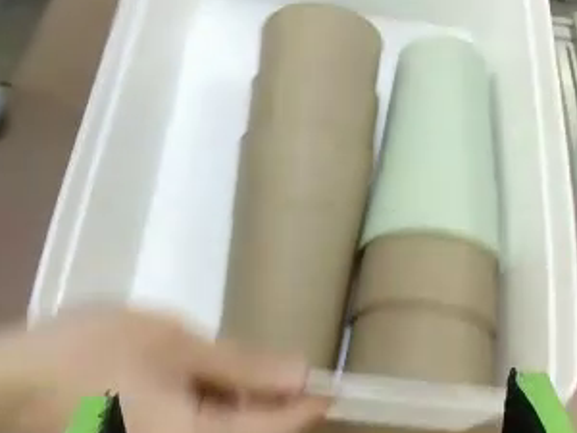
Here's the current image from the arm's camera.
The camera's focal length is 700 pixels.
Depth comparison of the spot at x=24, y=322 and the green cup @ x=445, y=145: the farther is the spot at x=24, y=322.
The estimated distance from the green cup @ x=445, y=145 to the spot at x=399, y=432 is 25 centimetres.
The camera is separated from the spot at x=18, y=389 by 29 centimetres.
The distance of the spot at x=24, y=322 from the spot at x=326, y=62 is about 37 centimetres.
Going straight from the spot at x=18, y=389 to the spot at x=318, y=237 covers 17 centimetres.
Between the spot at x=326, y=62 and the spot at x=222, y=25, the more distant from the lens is the spot at x=222, y=25.
